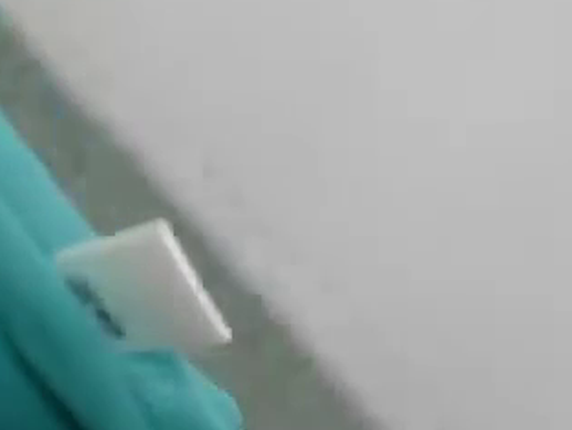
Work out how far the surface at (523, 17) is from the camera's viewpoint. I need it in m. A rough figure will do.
0.50 m

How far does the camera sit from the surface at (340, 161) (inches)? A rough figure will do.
22 in

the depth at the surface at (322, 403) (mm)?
632 mm

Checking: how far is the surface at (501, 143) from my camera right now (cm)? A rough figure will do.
54 cm

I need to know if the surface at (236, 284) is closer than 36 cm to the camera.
No

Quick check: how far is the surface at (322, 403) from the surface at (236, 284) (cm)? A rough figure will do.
12 cm

